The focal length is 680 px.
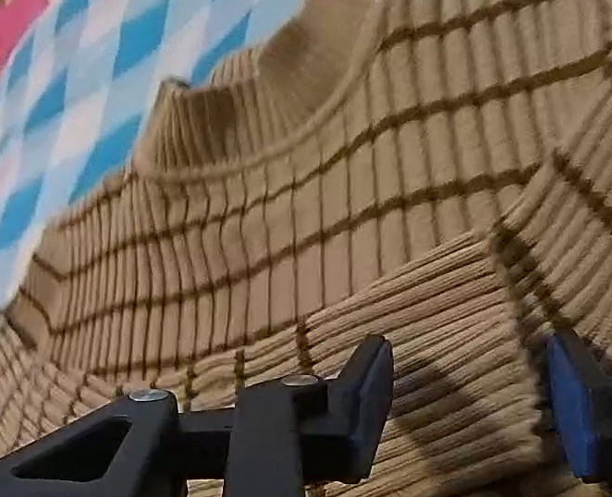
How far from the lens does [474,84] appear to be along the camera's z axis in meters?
0.198

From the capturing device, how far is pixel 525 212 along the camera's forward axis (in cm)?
17.0

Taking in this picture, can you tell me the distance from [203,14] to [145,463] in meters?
0.375

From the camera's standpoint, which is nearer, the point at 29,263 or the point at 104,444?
the point at 104,444

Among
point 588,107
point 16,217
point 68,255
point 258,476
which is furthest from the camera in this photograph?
point 16,217

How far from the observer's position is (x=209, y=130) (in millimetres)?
280

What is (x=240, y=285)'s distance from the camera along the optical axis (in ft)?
0.830

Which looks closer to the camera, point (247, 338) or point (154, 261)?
point (247, 338)

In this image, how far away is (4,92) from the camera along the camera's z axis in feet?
2.194

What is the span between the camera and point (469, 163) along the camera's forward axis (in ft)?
0.627

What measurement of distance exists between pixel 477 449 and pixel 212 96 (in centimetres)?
18.2

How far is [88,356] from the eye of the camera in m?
0.312

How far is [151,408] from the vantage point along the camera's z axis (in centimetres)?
9.1

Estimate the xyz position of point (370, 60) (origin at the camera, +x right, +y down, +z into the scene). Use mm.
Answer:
(21, -65, 234)

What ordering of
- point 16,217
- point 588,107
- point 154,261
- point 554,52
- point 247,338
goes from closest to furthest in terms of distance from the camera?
point 588,107, point 554,52, point 247,338, point 154,261, point 16,217

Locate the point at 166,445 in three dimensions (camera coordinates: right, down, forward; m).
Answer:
(-0.019, 0.025, 0.086)

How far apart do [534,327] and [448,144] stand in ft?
0.222

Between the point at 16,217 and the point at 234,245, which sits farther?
the point at 16,217

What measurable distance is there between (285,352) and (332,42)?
0.114m

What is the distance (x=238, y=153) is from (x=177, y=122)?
3.2 centimetres

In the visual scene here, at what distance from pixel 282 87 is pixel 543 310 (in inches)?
5.86

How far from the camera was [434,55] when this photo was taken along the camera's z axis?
8.36 inches

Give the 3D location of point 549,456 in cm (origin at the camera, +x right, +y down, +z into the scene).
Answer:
(5.1, 4.7, 13.8)
